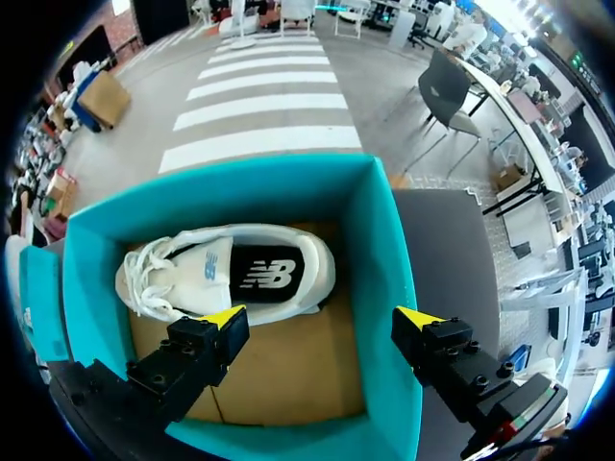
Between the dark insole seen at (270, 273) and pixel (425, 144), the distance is 1722 mm.
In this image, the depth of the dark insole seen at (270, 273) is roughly 199 mm.
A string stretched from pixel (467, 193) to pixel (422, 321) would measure 380 mm.
